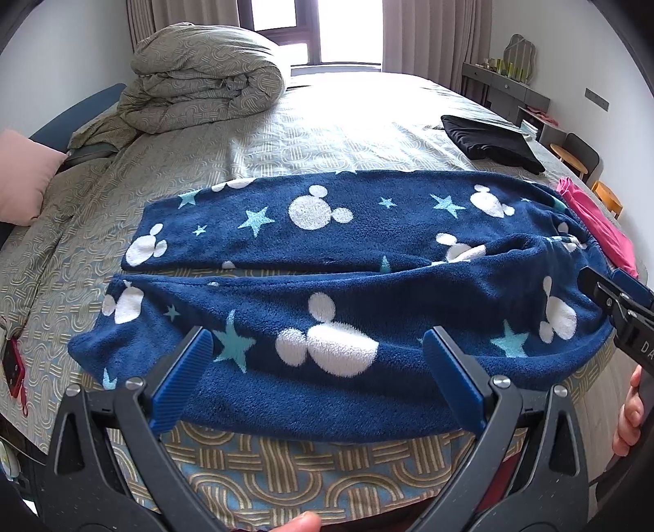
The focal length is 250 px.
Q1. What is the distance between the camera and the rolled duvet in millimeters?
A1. 629

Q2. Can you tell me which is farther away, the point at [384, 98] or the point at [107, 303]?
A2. point at [384, 98]

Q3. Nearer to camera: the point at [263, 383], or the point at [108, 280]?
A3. point at [263, 383]

